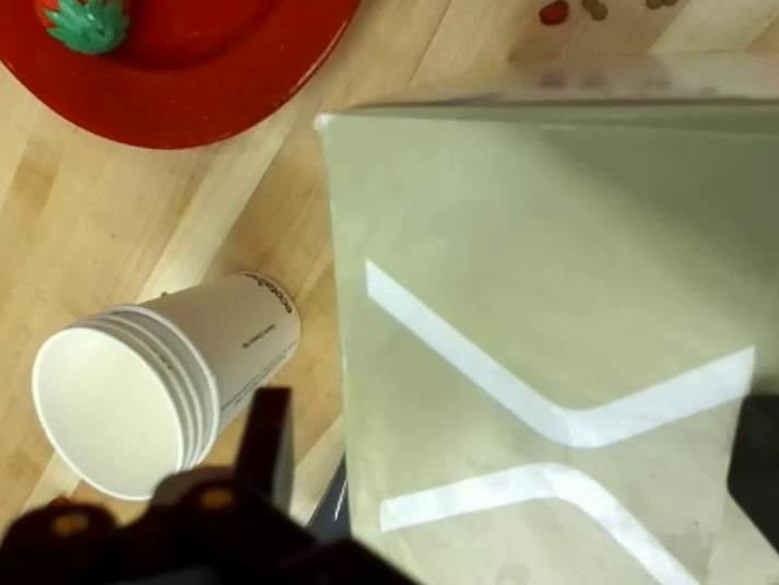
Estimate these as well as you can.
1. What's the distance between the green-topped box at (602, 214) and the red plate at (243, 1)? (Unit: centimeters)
25.2 cm or so.
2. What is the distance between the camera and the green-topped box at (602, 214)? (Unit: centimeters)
Approximately 16.9 cm.
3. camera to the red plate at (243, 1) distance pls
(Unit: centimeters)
Looks like 36.1 cm.
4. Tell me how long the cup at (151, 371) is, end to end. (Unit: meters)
Roughly 0.130 m at its longest.
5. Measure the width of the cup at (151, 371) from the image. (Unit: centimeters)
I'd say 6.7 cm.
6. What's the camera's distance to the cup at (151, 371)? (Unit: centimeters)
I'd estimate 31.4 cm.
